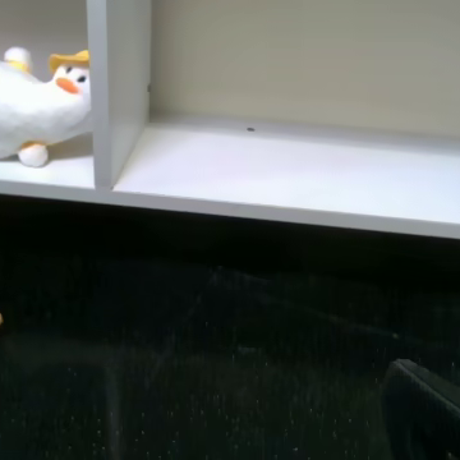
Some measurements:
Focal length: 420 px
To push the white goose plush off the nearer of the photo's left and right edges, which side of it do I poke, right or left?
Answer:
Right
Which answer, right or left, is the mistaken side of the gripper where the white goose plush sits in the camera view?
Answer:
Right
